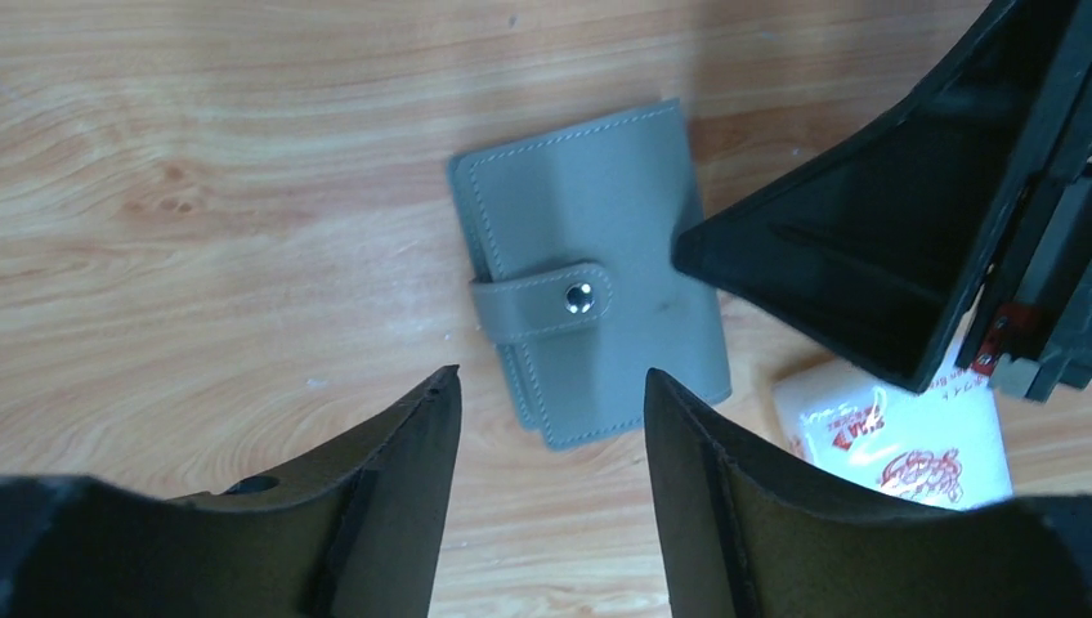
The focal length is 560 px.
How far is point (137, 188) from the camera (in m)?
0.184
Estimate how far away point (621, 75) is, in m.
0.185
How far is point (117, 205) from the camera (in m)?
0.185
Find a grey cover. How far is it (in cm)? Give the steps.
Location: (578, 202)
Opposite edges: (560, 131), (631, 428)
Size in pixels = sqrt((631 - 560)^2 + (428 - 131)^2) = 305 px
Real size: about 10.3 cm
Depth = focal length * real size / size in pixels = 560 * 10.3 / 305 = 18.9 cm
